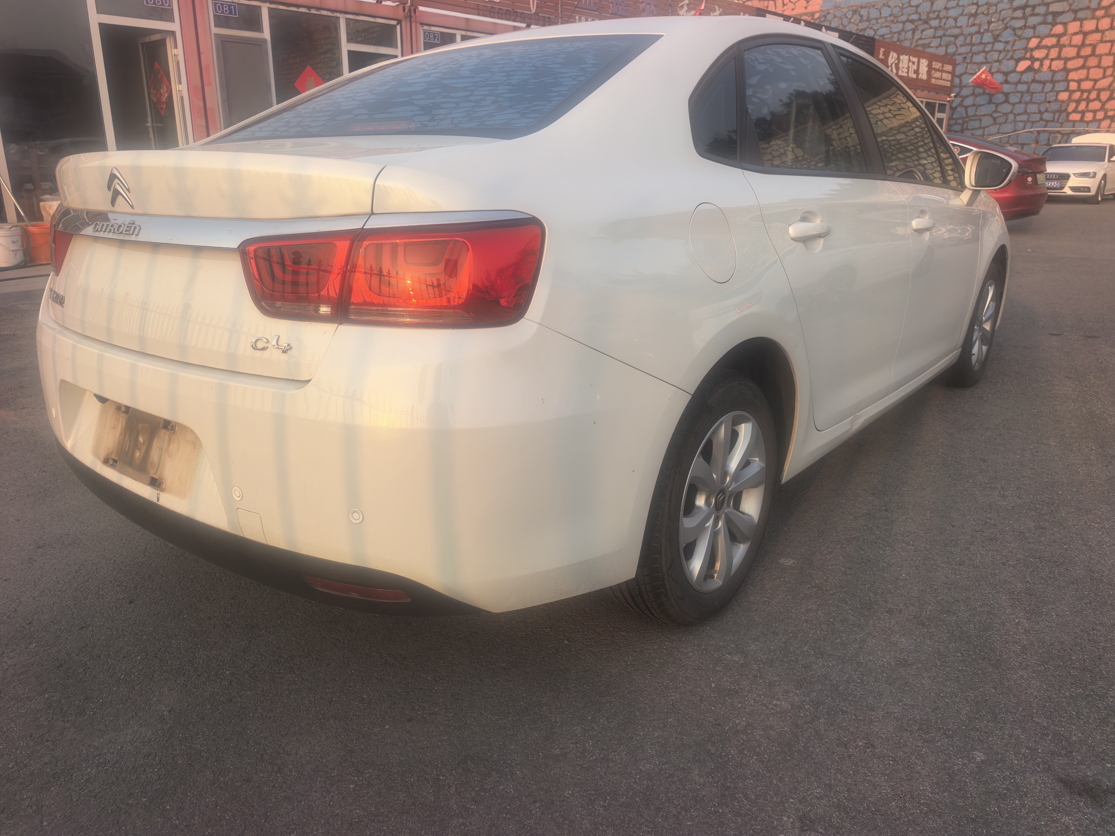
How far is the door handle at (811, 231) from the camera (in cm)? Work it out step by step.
Edges: (788, 230), (830, 230)
Actual span ≈ 10.5 cm
Apparent span = 830 − 788 = 42 px
Focal length ≈ 770 px
Depth = focal length × actual span ÷ apparent span = 770 × 10.5 ÷ 42 = 192.5 cm
